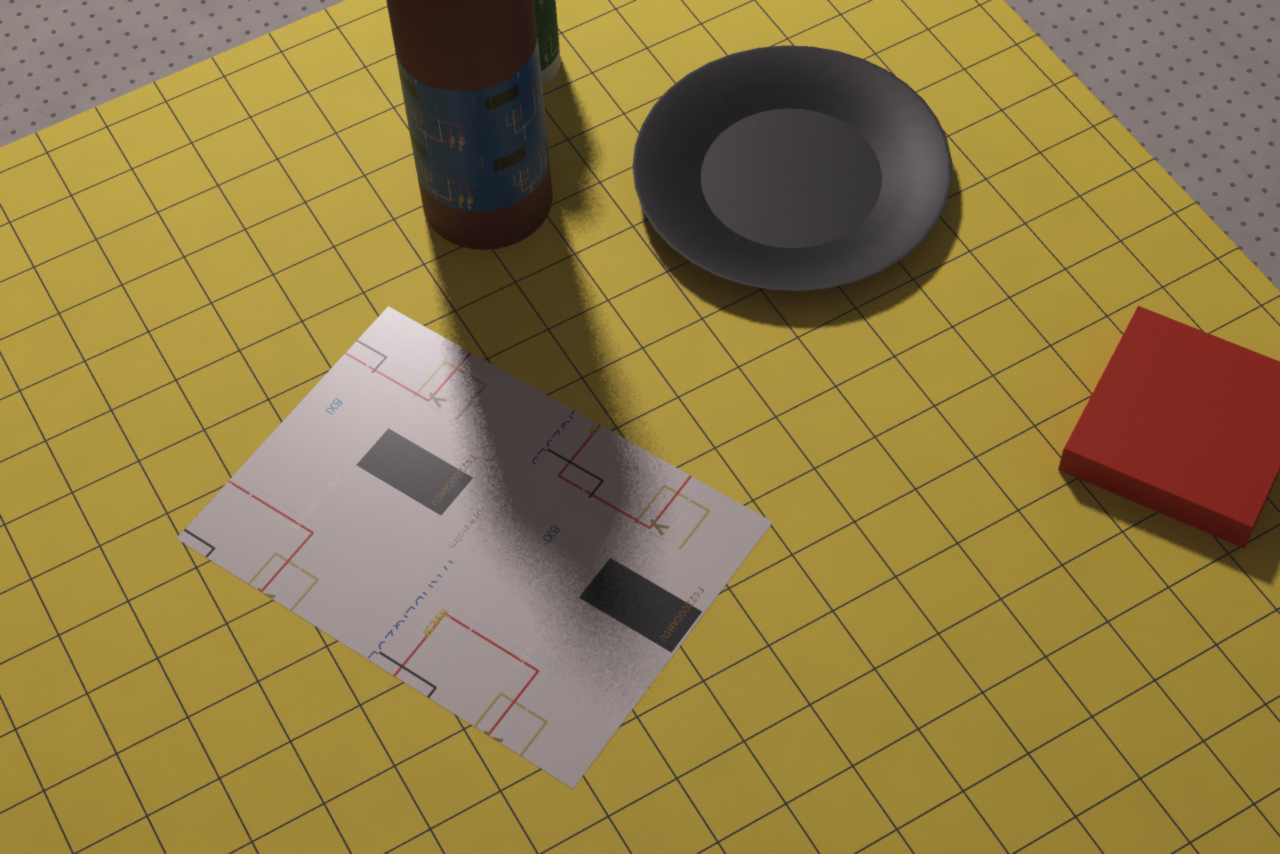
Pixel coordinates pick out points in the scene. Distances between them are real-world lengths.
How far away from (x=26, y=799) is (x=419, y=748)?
0.224 meters

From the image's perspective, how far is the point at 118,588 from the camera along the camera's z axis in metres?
1.299

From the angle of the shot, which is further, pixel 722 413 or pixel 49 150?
pixel 49 150

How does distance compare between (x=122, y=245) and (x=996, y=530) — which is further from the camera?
(x=122, y=245)

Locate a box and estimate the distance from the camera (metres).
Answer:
(1183, 427), 1.312 metres

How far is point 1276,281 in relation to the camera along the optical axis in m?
2.284

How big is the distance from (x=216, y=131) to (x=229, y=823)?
517 mm

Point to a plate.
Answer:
(792,168)

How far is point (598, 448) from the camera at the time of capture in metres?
1.344

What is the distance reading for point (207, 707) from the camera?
1254 millimetres

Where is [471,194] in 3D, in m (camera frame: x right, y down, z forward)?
(-0.108, -0.149, 1.385)

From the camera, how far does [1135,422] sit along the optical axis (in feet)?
4.313

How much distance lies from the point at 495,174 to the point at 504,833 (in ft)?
1.383

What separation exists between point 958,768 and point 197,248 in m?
0.610

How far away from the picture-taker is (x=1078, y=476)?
1320mm

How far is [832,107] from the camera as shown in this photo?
4.872 feet

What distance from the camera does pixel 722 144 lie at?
1.472 metres

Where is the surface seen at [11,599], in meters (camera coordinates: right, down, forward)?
(-0.377, 0.104, 1.297)

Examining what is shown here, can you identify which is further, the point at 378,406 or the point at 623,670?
the point at 378,406
